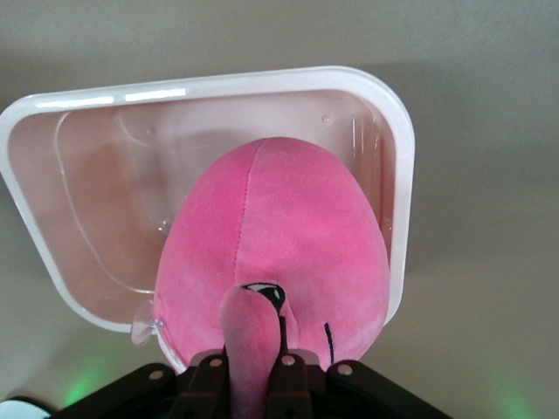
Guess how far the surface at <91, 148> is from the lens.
approx. 358 millimetres
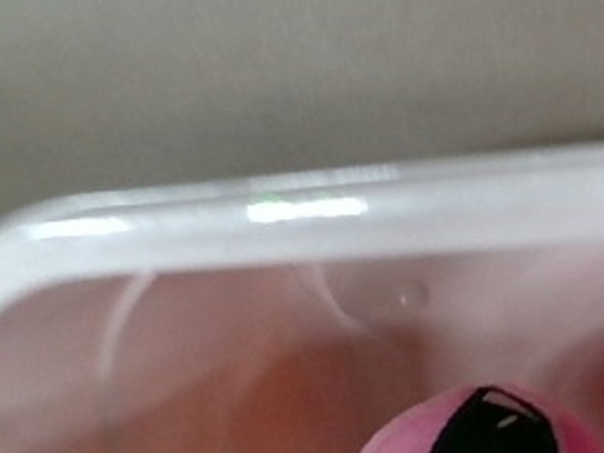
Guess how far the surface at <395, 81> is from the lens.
approx. 286 millimetres
